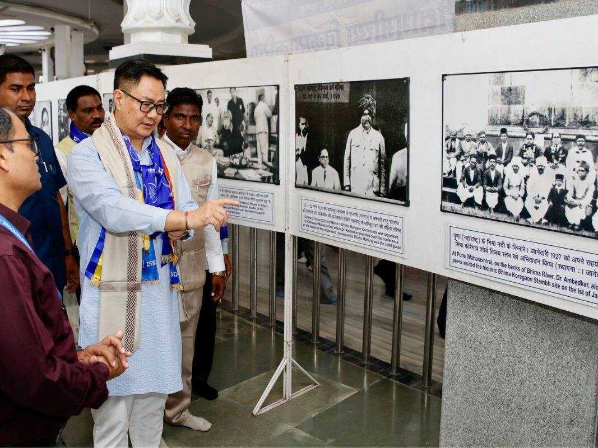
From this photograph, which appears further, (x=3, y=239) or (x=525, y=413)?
(x=525, y=413)

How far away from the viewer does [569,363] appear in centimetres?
234

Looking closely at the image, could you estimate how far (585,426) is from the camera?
2.31 metres

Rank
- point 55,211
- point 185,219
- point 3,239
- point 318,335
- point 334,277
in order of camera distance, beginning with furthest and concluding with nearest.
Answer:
point 334,277
point 318,335
point 55,211
point 185,219
point 3,239

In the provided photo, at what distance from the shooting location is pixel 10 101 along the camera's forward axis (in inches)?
145

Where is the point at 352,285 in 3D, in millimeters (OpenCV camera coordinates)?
(554, 638, 6649)

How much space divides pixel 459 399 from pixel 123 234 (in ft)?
5.23

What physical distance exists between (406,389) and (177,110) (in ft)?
7.19

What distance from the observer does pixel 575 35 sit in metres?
2.03

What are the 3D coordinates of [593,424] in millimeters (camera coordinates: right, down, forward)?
(1054, 720, 2291)

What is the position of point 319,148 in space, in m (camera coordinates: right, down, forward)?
(0.10, -0.38, 3.23)

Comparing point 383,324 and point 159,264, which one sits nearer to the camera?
point 159,264

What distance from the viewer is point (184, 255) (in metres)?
3.34

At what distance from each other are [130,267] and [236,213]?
50.4 inches

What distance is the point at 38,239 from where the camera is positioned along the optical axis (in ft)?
11.3

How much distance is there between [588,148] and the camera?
201cm

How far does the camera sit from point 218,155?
12.6ft

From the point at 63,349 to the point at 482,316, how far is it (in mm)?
1685

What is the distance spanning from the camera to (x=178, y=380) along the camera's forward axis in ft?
9.25

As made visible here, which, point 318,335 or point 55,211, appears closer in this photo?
point 55,211

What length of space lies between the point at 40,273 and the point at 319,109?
6.17 feet

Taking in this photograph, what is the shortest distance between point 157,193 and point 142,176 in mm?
96

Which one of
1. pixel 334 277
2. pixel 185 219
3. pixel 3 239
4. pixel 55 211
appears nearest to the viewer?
pixel 3 239
